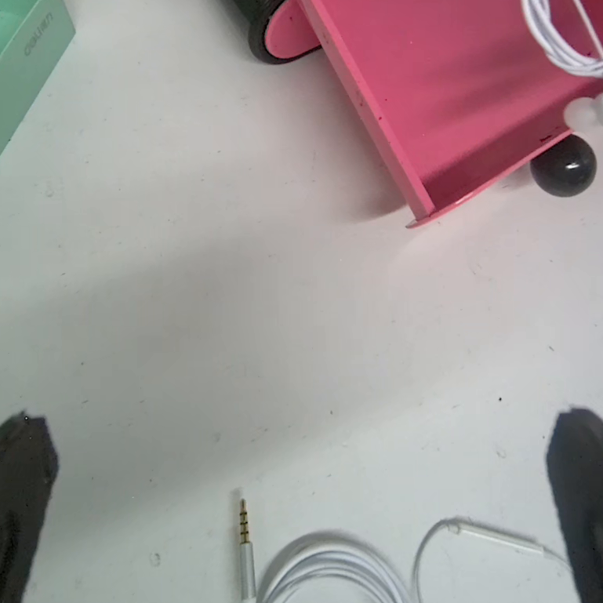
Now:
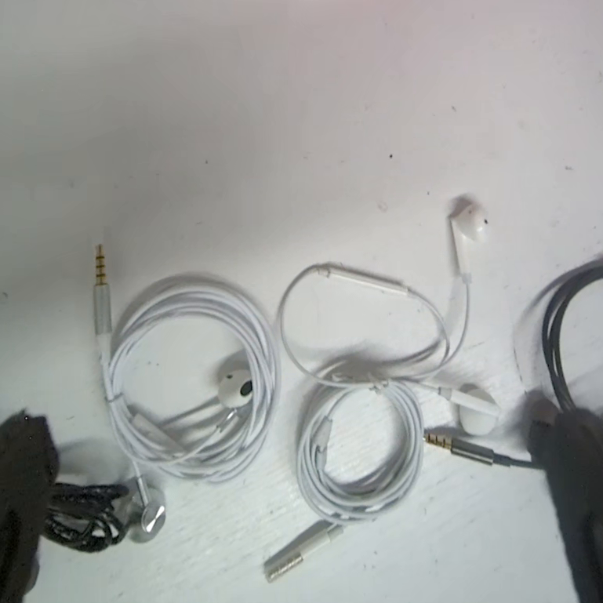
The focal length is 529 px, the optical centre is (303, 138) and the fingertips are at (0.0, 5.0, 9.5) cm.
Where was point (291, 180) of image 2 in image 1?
[410, 428]
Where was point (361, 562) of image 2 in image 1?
out of view
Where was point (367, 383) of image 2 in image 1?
out of view
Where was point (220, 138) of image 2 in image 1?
[342, 388]
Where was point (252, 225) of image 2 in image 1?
[378, 476]
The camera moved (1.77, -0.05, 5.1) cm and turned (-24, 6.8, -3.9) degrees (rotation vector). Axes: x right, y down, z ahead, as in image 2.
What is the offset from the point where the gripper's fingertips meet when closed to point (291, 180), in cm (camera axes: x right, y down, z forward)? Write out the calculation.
Same point in image 1: (410, 428)
Lens distortion: small
Without the rotation = (410, 428) rotated by (24, -6.8, 3.9) degrees = (326, 183)
Disparity in x = 326 - 291 = 35 px
Pixels from centre = 326 - 303 = 23 px
Depth = (focal length × move right - pixels from centre × move ahead) / disparity = (529 × 1.77 - 23 × 5.1) / 35 = (936.33 - 117.3) / 35 = 819.03 / 35 = 23.4 cm
Right of the camera = (x - centre x) × depth / focal length = (291 - 303) × 23.4 / 529 = -0.5 cm
Down from the camera = (y - centre y) × depth / focal length = (180 - 138) × 23.4 / 529 = 1.9 cm
From the fingertips = (right, down, depth) - fingertips = (-0.5, 1.9, 23.4) - (0.0, 5.0, 9.5) = (-0.5, -3.1, 13.9) cm
Is that point where the fingertips would close? no
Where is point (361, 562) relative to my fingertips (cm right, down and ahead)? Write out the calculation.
Same point in image 1: out of view, so can't triangulate
Depth ≈ 20.7 cm
Right of the camera ≈ 2.3 cm
Down from the camera ≈ 15.6 cm
From the fingertips = (right, down, depth) - fingertips = (2.3, 15.6, 20.7) - (0.0, 5.0, 9.5) = (2.3, 10.6, 11.2) cm
Is that point where the fingertips would close? no
